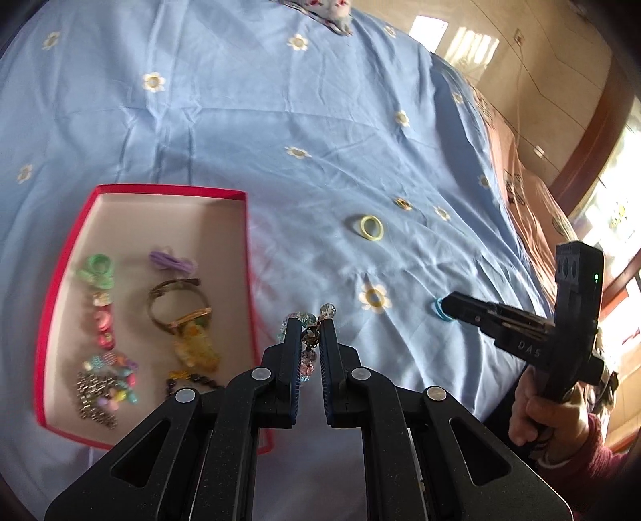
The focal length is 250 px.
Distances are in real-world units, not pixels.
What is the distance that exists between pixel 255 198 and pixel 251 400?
311mm

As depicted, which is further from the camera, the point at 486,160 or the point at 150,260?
the point at 486,160

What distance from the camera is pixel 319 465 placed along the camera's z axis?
0.151 meters

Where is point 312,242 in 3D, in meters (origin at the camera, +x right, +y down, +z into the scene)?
(0.004, -0.027, 0.320)

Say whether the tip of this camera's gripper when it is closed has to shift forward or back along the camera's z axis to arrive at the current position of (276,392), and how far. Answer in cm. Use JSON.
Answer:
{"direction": "back", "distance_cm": 5.8}

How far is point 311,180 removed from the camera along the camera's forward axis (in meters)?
0.391

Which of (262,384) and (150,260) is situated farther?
(150,260)

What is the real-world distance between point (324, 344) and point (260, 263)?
0.632 ft

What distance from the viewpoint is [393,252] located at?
35.1 cm

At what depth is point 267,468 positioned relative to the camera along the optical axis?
145 millimetres

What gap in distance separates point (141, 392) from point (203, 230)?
191 mm

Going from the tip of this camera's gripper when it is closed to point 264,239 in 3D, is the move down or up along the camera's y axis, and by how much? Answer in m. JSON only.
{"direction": "up", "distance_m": 0.065}

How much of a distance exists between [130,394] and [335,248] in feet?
0.939

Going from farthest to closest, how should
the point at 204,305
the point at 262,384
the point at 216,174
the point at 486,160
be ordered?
the point at 486,160
the point at 216,174
the point at 204,305
the point at 262,384

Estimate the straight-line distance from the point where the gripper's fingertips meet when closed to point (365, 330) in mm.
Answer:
142

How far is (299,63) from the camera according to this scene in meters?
0.418

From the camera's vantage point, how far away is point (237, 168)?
1.167 feet

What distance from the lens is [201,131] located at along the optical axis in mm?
385

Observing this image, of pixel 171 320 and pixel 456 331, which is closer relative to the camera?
pixel 171 320

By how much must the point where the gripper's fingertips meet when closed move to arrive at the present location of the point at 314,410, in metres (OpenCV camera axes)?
(0.005, 0.092, 0.055)

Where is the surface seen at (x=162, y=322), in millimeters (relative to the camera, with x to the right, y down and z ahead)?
(-135, 54, 195)

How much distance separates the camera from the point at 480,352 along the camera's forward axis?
261 millimetres

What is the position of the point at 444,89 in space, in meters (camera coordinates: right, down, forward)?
(0.449, -0.575, 0.570)

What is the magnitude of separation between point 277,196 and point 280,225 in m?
0.052

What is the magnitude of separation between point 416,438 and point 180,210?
12.54 inches

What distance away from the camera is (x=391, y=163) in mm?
531

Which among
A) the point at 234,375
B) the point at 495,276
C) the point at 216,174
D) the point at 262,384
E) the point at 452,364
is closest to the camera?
the point at 262,384
